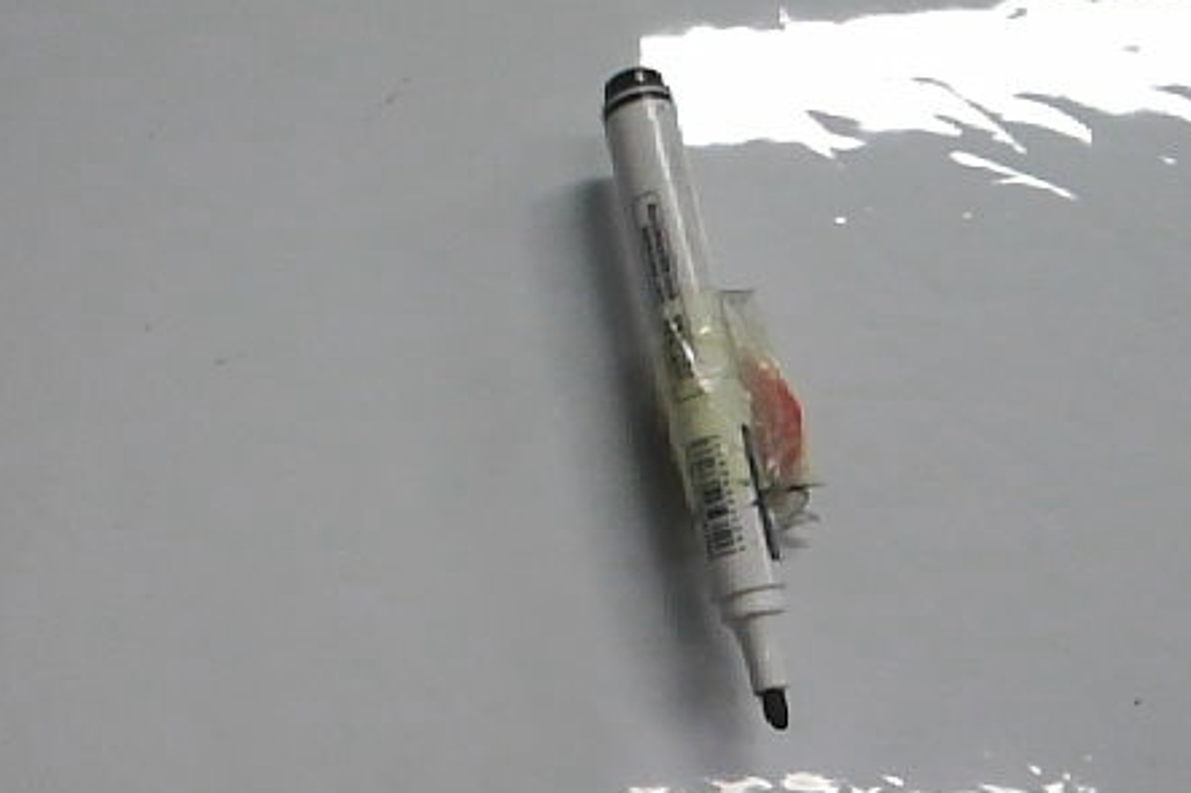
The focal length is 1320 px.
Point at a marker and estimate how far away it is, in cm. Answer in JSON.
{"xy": [700, 396], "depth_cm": 26.8}
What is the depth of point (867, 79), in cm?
30.8
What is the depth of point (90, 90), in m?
0.310
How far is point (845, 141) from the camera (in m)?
0.305
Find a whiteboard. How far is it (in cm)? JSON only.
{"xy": [138, 477], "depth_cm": 28.8}
